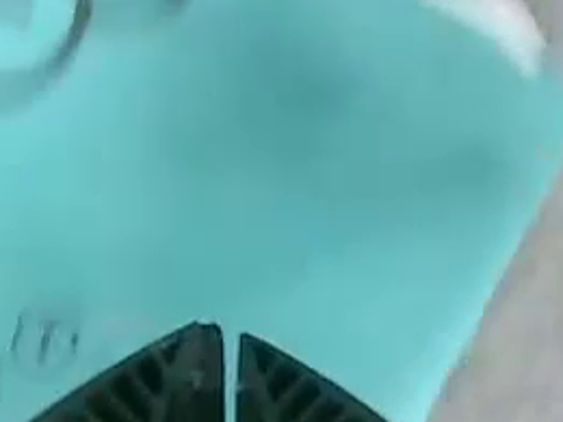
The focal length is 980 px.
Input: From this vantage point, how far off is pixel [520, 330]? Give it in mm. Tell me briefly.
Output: 284 mm, roughly.
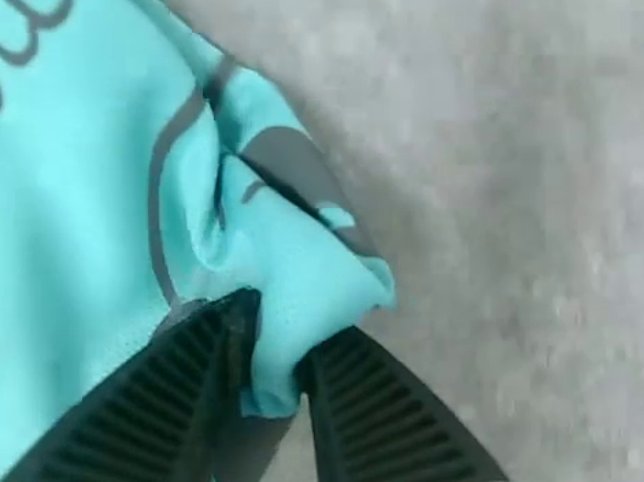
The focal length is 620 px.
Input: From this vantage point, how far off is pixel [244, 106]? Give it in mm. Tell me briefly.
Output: 135 mm, roughly.
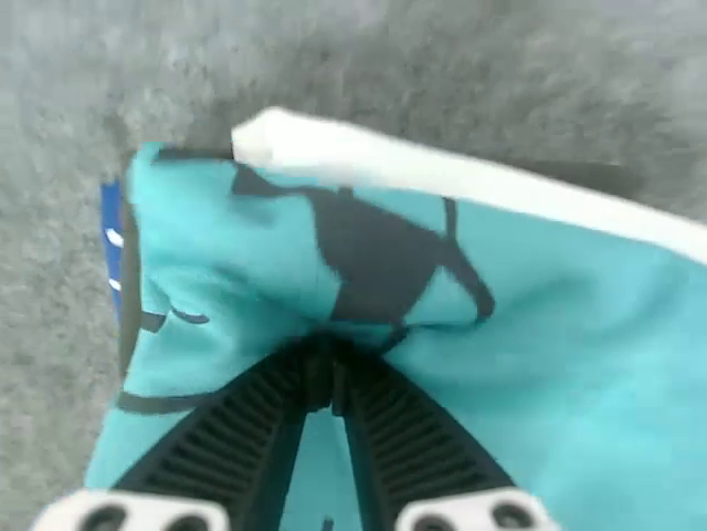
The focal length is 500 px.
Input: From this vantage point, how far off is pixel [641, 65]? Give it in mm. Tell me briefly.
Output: 178 mm, roughly.
